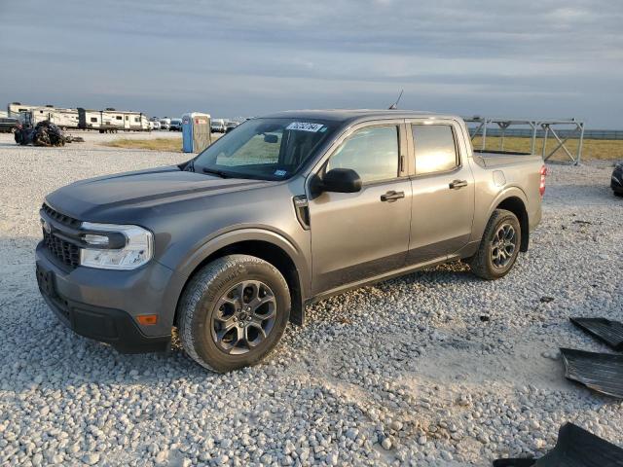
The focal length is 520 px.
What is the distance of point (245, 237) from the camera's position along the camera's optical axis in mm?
3547

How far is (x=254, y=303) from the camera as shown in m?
3.64

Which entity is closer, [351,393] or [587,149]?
[351,393]

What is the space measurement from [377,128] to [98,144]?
28.3m

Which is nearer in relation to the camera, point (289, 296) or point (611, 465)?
point (611, 465)

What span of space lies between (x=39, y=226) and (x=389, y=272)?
5.69 metres

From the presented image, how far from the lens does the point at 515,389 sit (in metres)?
3.57

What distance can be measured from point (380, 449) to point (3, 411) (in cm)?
227

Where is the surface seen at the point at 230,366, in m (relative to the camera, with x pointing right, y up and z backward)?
(-0.57, -0.93, -3.60)

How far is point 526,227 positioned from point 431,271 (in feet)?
4.07

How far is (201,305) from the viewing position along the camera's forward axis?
133 inches

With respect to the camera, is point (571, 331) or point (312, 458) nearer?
point (312, 458)

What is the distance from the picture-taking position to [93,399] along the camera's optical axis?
10.8 ft

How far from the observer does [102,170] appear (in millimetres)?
15547

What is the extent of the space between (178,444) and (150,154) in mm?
21188

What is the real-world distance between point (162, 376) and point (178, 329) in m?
0.42

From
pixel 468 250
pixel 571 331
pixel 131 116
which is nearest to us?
pixel 571 331

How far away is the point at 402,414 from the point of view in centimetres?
321

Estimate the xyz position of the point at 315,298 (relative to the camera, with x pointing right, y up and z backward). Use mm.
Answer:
(35, -516, -4117)

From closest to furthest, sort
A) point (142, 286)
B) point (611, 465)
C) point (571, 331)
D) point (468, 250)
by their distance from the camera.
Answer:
point (611, 465) < point (142, 286) < point (571, 331) < point (468, 250)

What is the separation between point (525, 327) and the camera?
15.1ft

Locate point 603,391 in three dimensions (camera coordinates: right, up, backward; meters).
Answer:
(1.95, -1.06, -3.46)

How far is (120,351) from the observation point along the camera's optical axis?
3334mm
